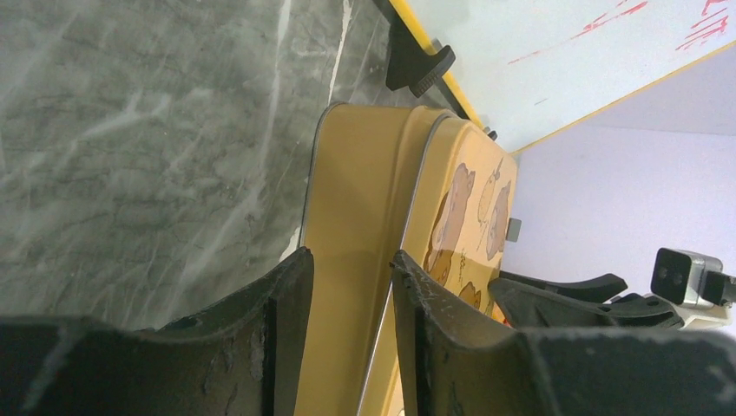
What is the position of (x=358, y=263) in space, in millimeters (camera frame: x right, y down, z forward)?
(-4, 23, 166)

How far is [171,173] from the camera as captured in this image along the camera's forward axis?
12.2cm

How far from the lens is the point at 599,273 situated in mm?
662

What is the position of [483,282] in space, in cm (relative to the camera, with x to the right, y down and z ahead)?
(8.6, 5.3, 27.6)

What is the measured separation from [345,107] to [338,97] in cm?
1.2

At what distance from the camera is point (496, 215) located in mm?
263

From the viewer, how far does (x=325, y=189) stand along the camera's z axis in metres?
0.18

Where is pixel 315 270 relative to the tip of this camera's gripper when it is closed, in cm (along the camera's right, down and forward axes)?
(-1.8, 1.1, 2.8)

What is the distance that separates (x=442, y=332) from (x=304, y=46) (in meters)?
0.14

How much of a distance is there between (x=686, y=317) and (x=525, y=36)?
9.45 inches

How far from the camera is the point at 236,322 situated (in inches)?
2.94

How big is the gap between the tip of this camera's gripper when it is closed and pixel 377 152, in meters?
0.05

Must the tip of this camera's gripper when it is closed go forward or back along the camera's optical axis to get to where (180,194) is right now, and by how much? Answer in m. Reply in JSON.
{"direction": "back", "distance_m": 0.024}

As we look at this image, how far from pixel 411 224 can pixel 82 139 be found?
0.367 feet

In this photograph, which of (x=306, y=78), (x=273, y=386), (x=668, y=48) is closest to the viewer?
(x=273, y=386)

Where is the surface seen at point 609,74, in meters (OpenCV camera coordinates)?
(0.210, -0.117, 0.321)

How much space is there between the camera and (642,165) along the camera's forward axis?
65.7cm

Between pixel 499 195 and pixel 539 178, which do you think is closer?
pixel 499 195

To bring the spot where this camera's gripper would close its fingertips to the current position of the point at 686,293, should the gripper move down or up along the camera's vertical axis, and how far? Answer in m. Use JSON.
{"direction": "down", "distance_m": 0.047}

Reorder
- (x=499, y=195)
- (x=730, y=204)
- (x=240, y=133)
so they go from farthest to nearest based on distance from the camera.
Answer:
1. (x=730, y=204)
2. (x=499, y=195)
3. (x=240, y=133)

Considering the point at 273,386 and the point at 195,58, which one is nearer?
the point at 273,386

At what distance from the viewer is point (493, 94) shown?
0.29 m

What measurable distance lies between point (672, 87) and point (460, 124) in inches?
21.39

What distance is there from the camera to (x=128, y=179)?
0.11 m

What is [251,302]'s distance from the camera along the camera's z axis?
89mm

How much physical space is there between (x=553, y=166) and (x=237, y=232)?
0.71 metres

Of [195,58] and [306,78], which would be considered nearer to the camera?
[195,58]
